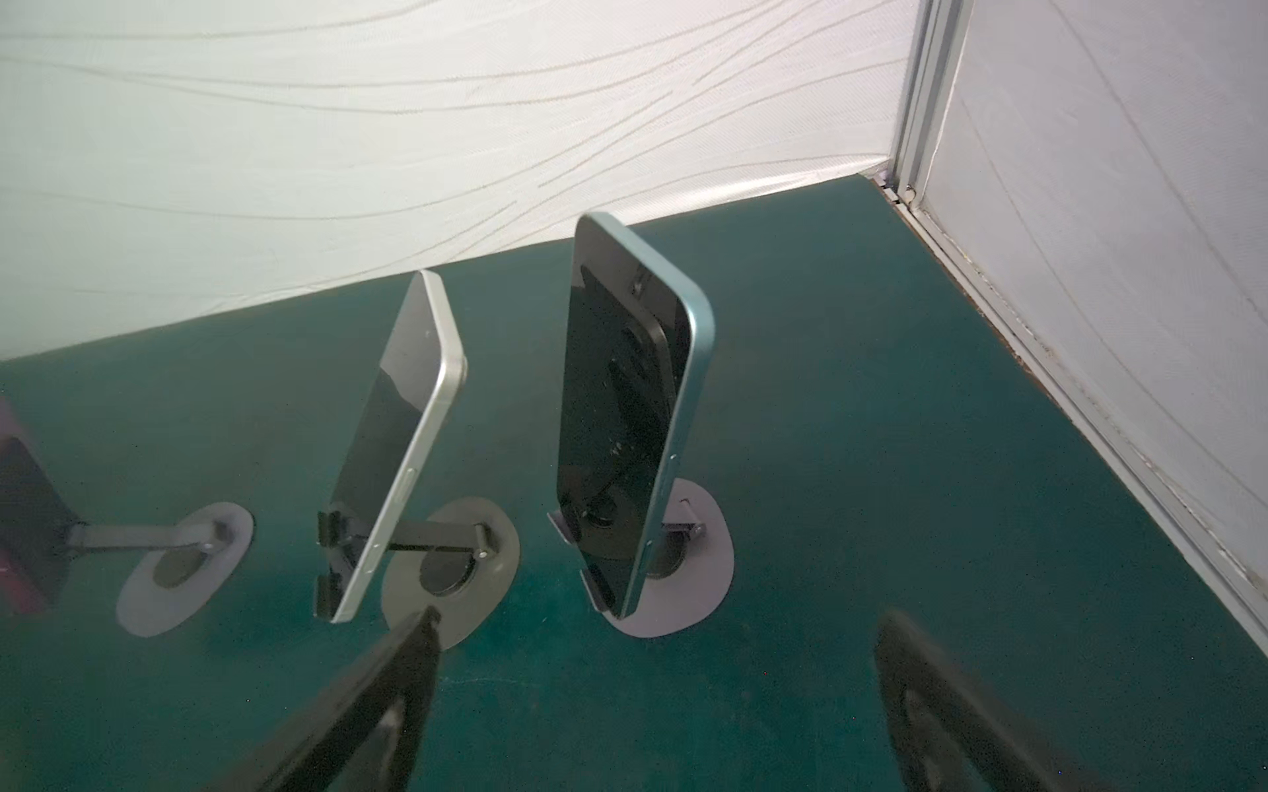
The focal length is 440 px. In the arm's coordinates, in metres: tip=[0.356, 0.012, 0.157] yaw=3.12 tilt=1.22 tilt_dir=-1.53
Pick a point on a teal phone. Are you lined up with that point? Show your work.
Teal phone: pixel (640, 315)
Where the gripper would land, going straight down: (704, 743)
Error right in the picture ≈ -0.003 m
Error up in the picture ≈ 0.090 m
Picture right, in the arm's axes = (cos(yaw), sin(yaw)) = (cos(3.12), sin(3.12)) = (-1.000, 0.022)
Picture up, in the arm's axes = (-sin(yaw), cos(yaw)) = (-0.022, -1.000)
Move = error right * picture right + error up * picture up = -0.003 * (-1.000, 0.022) + 0.090 * (-0.022, -1.000) = (0.001, -0.090) m
New position = tip + move = (0.356, 0.012) + (0.001, -0.090) = (0.357, -0.078) m
Length of the move = sqrt(0.001^2 + (-0.090)^2) = 0.090 m
Lined up (within 0.02 m)? 0.090 >= 0.02, so no
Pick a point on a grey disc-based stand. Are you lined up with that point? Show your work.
Grey disc-based stand: pixel (680, 598)
Where the gripper would land, going straight down: (704, 743)
Error right in the picture ≈ -0.008 m
Error up in the picture ≈ 0.060 m
Picture right, in the arm's axes = (cos(yaw), sin(yaw)) = (cos(3.12), sin(3.12)) = (-1.000, 0.022)
Picture up, in the arm's axes = (-sin(yaw), cos(yaw)) = (-0.022, -1.000)
Move = error right * picture right + error up * picture up = -0.008 * (-1.000, 0.022) + 0.060 * (-0.022, -1.000) = (0.007, -0.060) m
New position = tip + move = (0.356, 0.012) + (0.007, -0.060) = (0.363, -0.048) m
Length of the move = sqrt(0.007^2 + (-0.060)^2) = 0.060 m
Lined up (within 0.02 m)? 0.060 >= 0.02, so no
